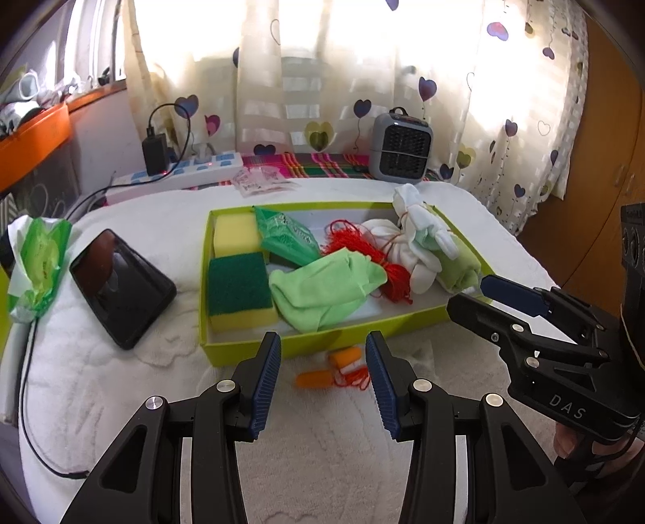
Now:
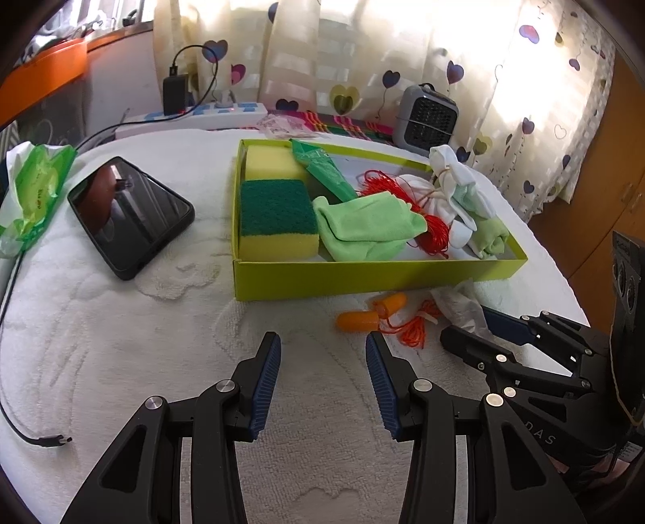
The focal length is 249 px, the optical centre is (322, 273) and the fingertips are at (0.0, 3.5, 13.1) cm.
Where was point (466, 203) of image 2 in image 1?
[429, 244]
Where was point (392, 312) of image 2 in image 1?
[346, 367]
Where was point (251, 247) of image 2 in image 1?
[218, 324]
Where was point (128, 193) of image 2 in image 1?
[119, 267]
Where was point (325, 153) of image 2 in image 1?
[282, 220]
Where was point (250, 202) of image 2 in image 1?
[215, 283]
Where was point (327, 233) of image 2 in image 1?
[283, 303]
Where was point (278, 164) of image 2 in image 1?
[242, 236]
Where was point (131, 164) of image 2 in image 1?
[119, 237]
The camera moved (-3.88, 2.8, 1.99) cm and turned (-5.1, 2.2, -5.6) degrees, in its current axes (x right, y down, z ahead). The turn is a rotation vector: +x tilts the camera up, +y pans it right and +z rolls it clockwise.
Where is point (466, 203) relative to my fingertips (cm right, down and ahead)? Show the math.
Same point in image 1: (429, 244)
Lens distortion: too large to triangulate
Depth by eye ≈ 19.0 cm
Right of the camera ≈ 12.9 cm
Down from the camera ≈ -6.3 cm
Offset = (right, down, depth) - fingertips = (12.9, -6.3, 19.0) - (0.0, 3.5, 13.1) = (12.9, -9.8, 5.9) cm
Would closing now pinch that exact spot? no
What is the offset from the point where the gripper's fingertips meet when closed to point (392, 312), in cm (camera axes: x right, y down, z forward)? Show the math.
Same point in image 1: (346, 367)
Lens distortion: small
With the camera's turn undone = (346, 367) rotated by (5.1, -2.2, 5.6) degrees = (328, 344)
Disparity in x = 328 - 392 = -64 px
Pixels from centre = 328 - 322 = 6 px
Depth = (focal length × move right - pixels from centre × move ahead) / disparity = (249 × (-3.88) - 6 × 1.99) / (-64) = (-966.12 - 11.94) / (-64) = -978.06 / (-64) = 15.3 cm
Right of the camera ≈ 4.5 cm
Down from the camera ≈ 2.5 cm
Offset = (right, down, depth) - fingertips = (4.5, 2.5, 15.3) - (0.0, 3.5, 13.1) = (4.5, -1.0, 2.2) cm
Would closing now pinch that exact spot? no
